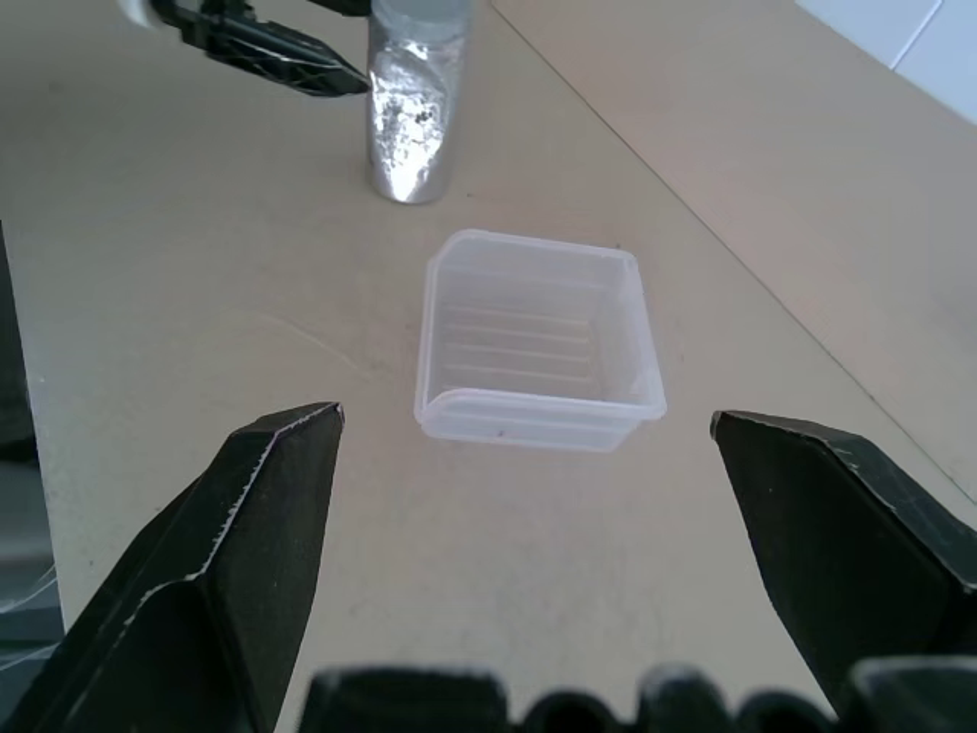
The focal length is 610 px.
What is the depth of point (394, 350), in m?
0.301
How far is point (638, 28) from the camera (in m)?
0.582
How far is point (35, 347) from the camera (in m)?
0.265
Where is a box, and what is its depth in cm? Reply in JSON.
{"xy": [535, 344], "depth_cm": 31.9}
